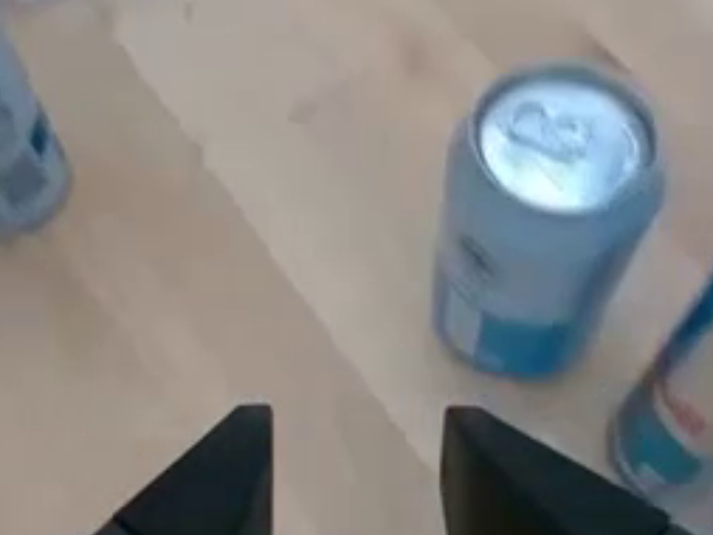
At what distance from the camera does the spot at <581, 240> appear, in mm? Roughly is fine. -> The camera is 272 mm from the spot at <581, 240>.
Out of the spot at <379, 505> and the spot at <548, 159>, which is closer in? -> The spot at <548, 159> sits closer.
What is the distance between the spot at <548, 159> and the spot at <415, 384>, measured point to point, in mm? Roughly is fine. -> 128 mm or so.
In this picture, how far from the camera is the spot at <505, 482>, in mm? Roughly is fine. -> Close to 85 mm.
